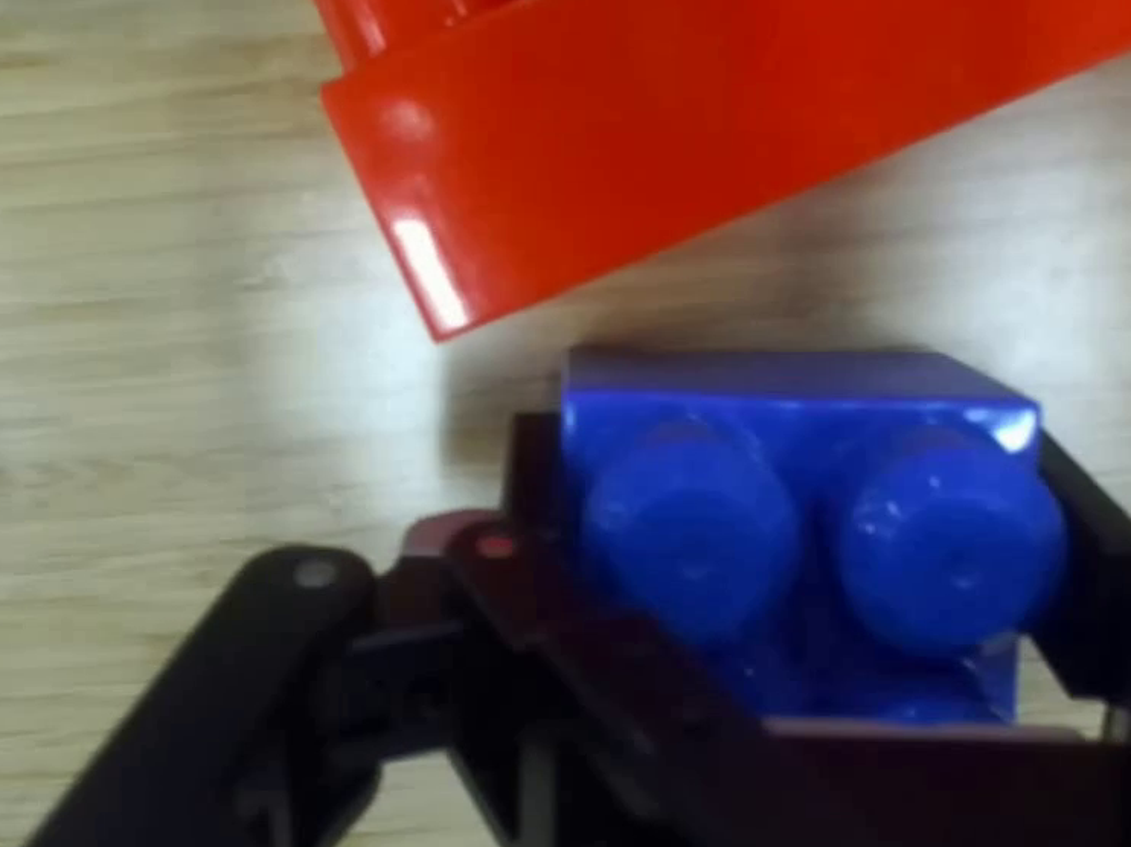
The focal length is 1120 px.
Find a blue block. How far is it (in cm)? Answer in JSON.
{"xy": [819, 509], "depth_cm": 14.1}
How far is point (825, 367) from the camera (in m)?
0.166
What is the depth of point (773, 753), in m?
0.084
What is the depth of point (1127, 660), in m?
0.122
